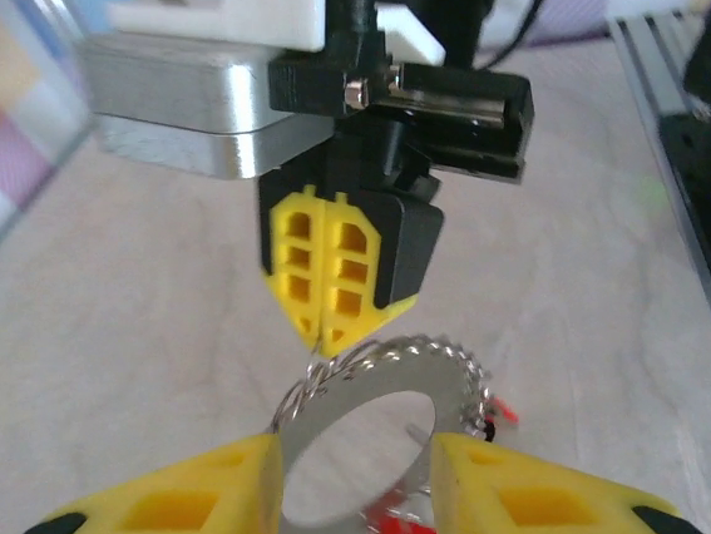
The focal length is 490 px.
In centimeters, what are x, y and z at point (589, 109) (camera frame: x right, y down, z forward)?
(24.1, -16.2, 50.7)

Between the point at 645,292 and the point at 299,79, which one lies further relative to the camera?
the point at 645,292

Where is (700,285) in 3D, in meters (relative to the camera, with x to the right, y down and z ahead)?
(0.246, 0.013, 0.350)

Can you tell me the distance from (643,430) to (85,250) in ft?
1.78

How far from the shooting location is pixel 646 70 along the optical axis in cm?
52.4

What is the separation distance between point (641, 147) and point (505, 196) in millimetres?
135

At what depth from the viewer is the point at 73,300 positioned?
48.5cm

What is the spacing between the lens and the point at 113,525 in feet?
0.20

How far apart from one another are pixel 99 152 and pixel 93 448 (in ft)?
1.49

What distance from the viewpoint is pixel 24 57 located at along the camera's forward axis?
66.5 cm

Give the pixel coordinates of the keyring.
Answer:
[459, 392]

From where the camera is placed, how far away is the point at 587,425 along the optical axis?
0.30 meters

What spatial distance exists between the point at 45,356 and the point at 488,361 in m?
0.39

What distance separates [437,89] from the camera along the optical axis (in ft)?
0.45

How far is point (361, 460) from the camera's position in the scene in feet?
1.05

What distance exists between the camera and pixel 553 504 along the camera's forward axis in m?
0.07

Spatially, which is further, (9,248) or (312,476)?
(9,248)

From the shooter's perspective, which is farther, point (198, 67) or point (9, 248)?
point (9, 248)
